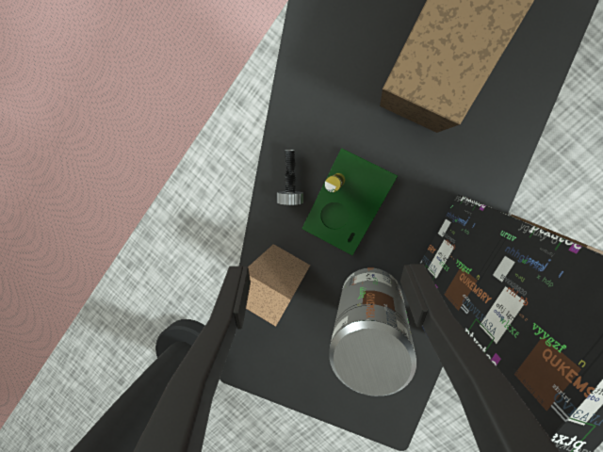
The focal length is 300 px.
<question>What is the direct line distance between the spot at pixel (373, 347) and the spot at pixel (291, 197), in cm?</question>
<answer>about 16 centimeters</answer>
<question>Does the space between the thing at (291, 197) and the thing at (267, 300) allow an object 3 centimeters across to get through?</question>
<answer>yes</answer>
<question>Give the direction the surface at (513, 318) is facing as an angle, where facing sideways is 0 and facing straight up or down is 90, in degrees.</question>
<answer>about 15 deg</answer>
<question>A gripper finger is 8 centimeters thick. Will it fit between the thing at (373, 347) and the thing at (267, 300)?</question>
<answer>no</answer>
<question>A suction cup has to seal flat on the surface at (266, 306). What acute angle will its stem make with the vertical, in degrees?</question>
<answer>about 0 deg</answer>
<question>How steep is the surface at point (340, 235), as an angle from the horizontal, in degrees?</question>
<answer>about 0 deg</answer>
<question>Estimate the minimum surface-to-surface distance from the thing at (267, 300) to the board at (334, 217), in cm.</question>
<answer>about 4 centimeters</answer>
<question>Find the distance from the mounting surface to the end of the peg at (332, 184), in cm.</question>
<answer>about 5 centimeters</answer>
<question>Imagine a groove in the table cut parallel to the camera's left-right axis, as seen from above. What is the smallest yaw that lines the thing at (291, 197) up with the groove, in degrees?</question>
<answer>about 89 deg</answer>
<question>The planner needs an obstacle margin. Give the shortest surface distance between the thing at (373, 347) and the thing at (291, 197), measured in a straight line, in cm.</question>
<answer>about 10 centimeters</answer>
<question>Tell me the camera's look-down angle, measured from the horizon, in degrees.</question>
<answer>about 72 deg</answer>
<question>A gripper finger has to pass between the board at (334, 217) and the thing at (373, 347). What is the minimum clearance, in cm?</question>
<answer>about 2 centimeters</answer>
